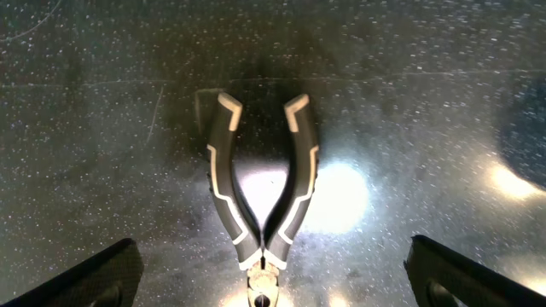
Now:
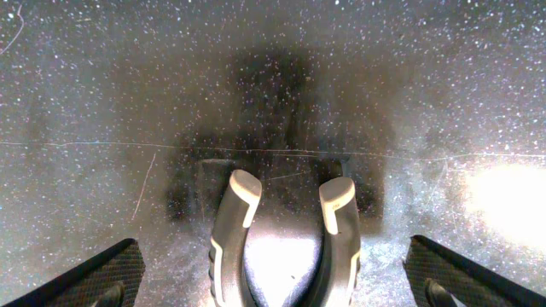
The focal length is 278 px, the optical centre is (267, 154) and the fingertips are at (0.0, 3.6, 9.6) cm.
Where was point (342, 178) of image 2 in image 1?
[300, 94]
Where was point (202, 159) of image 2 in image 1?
[197, 89]
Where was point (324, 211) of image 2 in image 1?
[287, 114]
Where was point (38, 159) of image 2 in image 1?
[76, 96]
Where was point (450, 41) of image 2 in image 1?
out of view
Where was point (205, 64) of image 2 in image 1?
[195, 16]
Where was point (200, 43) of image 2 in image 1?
[190, 1]
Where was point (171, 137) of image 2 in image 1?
[173, 73]
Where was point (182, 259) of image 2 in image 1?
[187, 172]
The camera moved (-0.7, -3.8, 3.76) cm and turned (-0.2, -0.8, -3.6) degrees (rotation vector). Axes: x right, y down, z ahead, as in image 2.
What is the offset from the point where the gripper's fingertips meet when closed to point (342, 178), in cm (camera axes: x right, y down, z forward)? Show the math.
Match in image 1: (300, 94)
Lens distortion: small
Corrected for the turn = (300, 94) rotated by (0.2, 0.8, 3.6) degrees = (308, 95)
Shift in y = 95 - 178 = -83 px
Pixels from centre = 95 - 154 = -59 px
Depth = (focal length * move down - pixels from centre * move ahead) / shift = (278 * (-3.8) - (-59) * 3.76) / (-83) = (-1056.4 - (-221.84)) / (-83) = -834.56 / (-83) = 10.1 cm
Right of the camera = (x - centre x) * depth / focal length = (342 - 267) * 10.1 / 278 = 2.7 cm
Down from the camera = (y - centre y) * depth / focal length = (178 - 154) * 10.1 / 278 = 0.9 cm
Offset = (right, down, depth) - fingertips = (2.7, 0.9, 10.1) - (0.0, 3.6, 9.6) = (2.7, -2.7, 0.5) cm
Between the fingers? no
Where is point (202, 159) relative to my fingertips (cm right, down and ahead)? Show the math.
Match in image 1: (197, 89)
Lens distortion: small
Corrected for the turn = (197, 89) rotated by (0.2, 0.8, 3.6) degrees = (205, 84)
Shift in y = 84 - 159 = -75 px
Pixels from centre = 84 - 154 = -70 px
Depth = (focal length * move down - pixels from centre * move ahead) / shift = (278 * (-3.8) - (-70) * 3.76) / (-75) = (-1056.4 - (-263.2)) / (-75) = -793.2 / (-75) = 10.6 cm
Right of the camera = (x - centre x) * depth / focal length = (202 - 267) * 10.6 / 278 = -2.5 cm
Down from the camera = (y - centre y) * depth / focal length = (159 - 154) * 10.6 / 278 = 0.2 cm
Offset = (right, down, depth) - fingertips = (-2.5, 0.2, 10.6) - (0.0, 3.6, 9.6) = (-2.5, -3.4, 1.0) cm
Between the fingers? no
